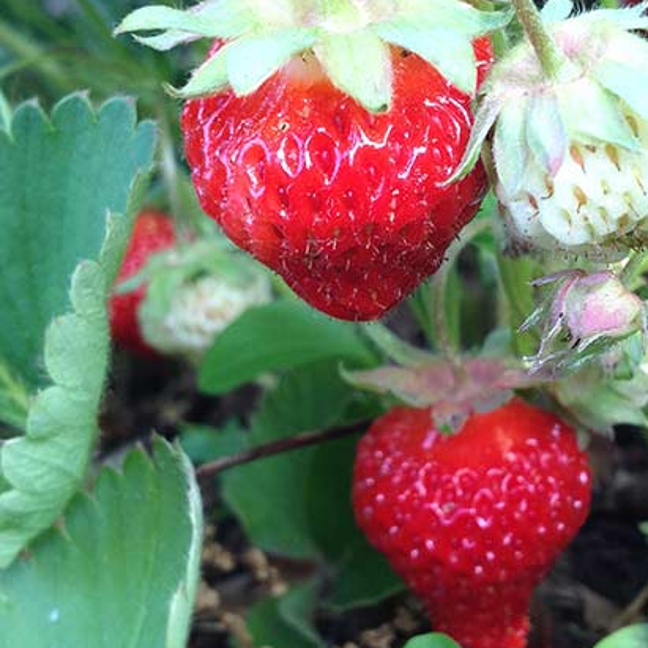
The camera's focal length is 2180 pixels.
Tell me how far it is between the white unripe strawberry near (593, 137) and the red strawberry with seeds near (328, 90). (in mm) Leave out the unit.
25
